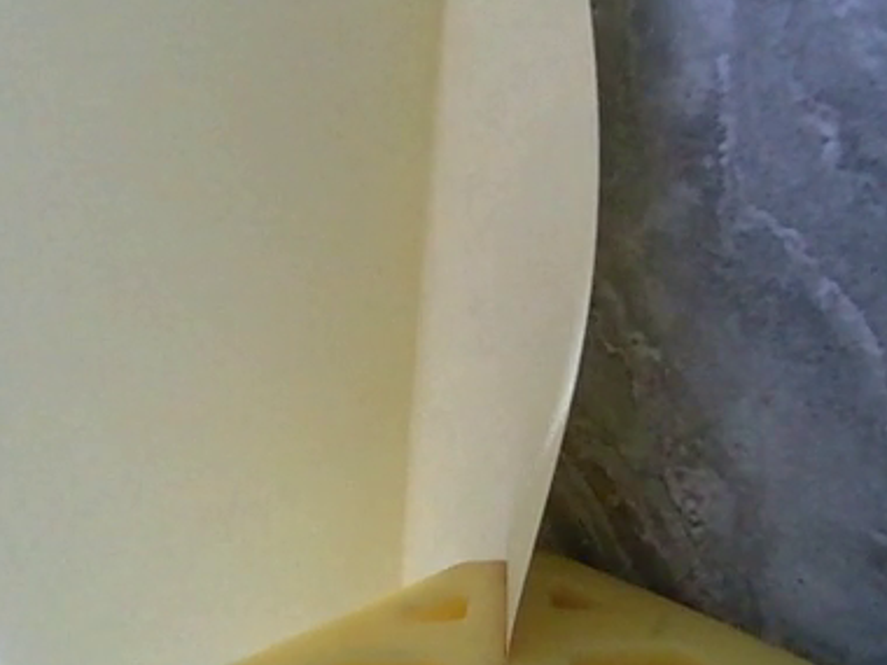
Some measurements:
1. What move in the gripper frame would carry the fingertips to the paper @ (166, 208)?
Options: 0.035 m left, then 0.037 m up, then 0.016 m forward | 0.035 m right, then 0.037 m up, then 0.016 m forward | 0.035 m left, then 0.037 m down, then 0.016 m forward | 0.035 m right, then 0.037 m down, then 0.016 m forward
0.035 m left, then 0.037 m up, then 0.016 m forward
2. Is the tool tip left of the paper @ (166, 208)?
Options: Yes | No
No
